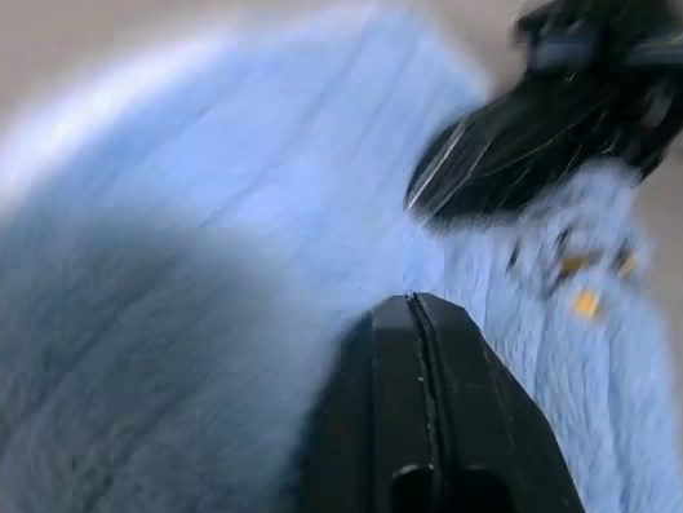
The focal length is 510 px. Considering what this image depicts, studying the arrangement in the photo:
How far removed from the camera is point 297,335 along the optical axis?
0.082m

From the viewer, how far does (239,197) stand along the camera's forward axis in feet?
0.309

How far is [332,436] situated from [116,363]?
0.032 m

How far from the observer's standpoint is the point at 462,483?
57 mm

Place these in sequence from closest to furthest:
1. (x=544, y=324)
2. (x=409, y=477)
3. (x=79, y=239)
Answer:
(x=409, y=477)
(x=79, y=239)
(x=544, y=324)

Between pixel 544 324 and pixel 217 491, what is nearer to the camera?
pixel 217 491

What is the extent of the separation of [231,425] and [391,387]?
23 mm

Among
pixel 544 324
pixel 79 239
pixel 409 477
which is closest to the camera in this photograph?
pixel 409 477

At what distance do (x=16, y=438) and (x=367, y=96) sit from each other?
0.346 ft

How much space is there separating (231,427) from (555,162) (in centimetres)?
9.9

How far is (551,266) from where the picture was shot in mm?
121

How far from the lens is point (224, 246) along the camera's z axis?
0.085 metres

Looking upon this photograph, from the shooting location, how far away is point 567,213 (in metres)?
0.134

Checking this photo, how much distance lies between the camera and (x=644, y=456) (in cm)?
8.8

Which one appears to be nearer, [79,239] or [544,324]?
[79,239]

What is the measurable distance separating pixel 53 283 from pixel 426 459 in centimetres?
5.7

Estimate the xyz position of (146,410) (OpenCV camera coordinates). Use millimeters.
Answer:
(-26, 21, 68)

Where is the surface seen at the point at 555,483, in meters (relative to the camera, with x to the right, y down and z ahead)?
(0.025, 0.027, 0.057)

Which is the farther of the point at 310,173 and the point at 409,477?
the point at 310,173

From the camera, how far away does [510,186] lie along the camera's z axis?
0.395 feet

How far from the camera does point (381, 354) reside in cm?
6.9

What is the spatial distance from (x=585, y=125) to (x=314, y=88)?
71 millimetres

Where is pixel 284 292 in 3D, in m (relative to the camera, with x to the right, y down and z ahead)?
(-0.009, 0.006, 0.086)
